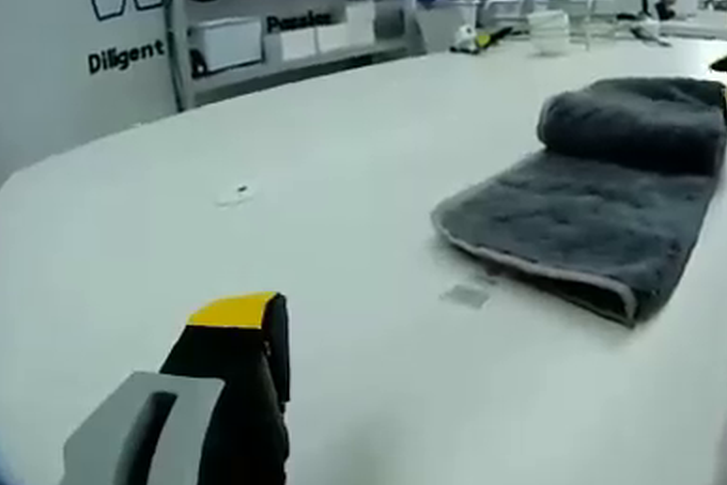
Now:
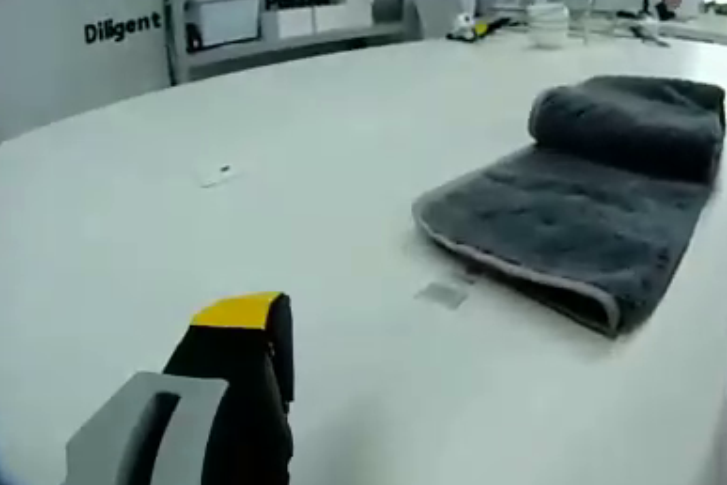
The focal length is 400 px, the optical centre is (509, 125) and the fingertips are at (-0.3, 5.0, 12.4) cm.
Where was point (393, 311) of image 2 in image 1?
[416, 314]
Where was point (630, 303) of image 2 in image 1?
[646, 293]
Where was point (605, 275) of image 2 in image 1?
[620, 268]
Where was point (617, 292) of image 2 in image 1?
[632, 283]
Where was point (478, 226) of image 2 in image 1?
[496, 230]
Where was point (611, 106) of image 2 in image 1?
[616, 108]
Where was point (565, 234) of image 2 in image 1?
[580, 232]
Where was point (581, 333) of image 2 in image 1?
[599, 324]
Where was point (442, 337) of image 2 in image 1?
[462, 337]
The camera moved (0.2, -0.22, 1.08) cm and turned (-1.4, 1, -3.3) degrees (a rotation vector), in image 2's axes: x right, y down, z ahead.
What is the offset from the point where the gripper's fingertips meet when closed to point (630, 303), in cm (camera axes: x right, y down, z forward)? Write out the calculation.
Match in image 1: (646, 293)
Lens distortion: significant, but it mostly cancels in the depth
Corrected for the turn = (646, 293) rotated by (1.4, -1, 3.3) degrees = (627, 288)
Shift in y = 288 - 303 = -15 px
Pixels from centre = 288 - 125 = 163 px
Depth = (focal length · move down - pixels from centre · move ahead) / shift = (400 · (-0.22) - 163 · 1.08) / (-15) = (-88 - 176.04) / (-15) = -264.04 / (-15) = 17.6 cm
Right of the camera ≈ 5.9 cm
Down from the camera ≈ 8.7 cm
Offset = (right, down, depth) - fingertips = (5.9, 8.7, 17.6) - (-0.3, 5.0, 12.4) = (6.2, 3.7, 5.2) cm
Between the fingers? no
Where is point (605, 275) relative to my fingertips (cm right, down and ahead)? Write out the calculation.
Match in image 1: (620, 268)
Lens distortion: too large to triangulate
Depth by eye ≈ 19.8 cm
Right of the camera ≈ 5.1 cm
Down from the camera ≈ 8.0 cm
Offset = (right, down, depth) - fingertips = (5.1, 8.0, 19.8) - (-0.3, 5.0, 12.4) = (5.4, 3.0, 7.4) cm
Between the fingers? no
